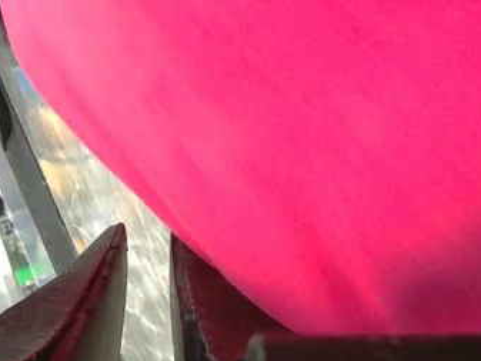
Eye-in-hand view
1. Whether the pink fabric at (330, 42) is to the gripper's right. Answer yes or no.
Yes
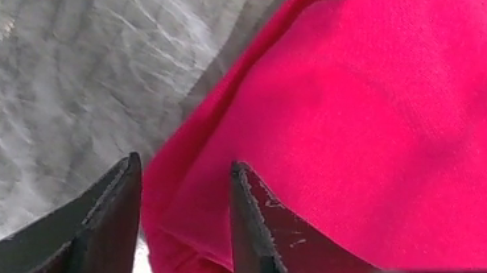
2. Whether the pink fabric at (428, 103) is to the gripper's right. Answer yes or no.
Yes
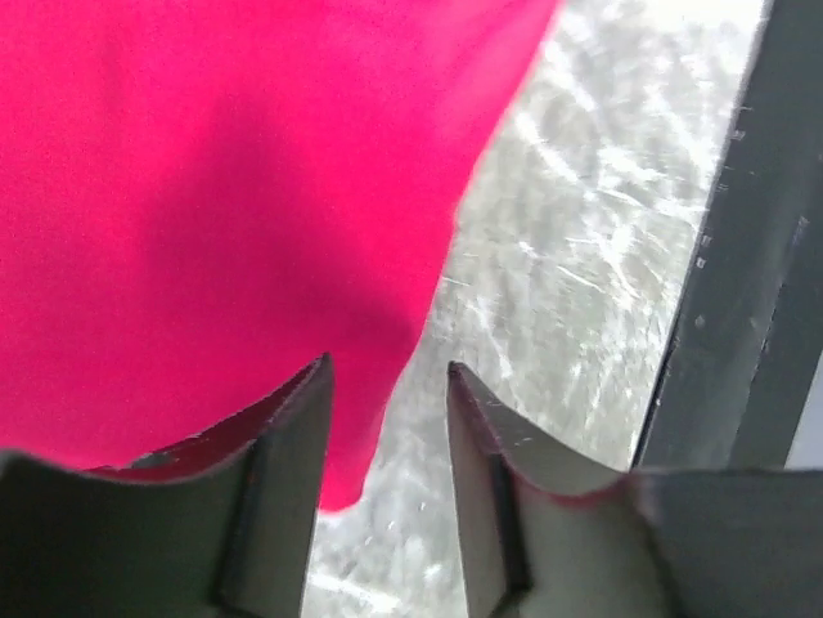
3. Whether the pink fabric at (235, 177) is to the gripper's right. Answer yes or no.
No
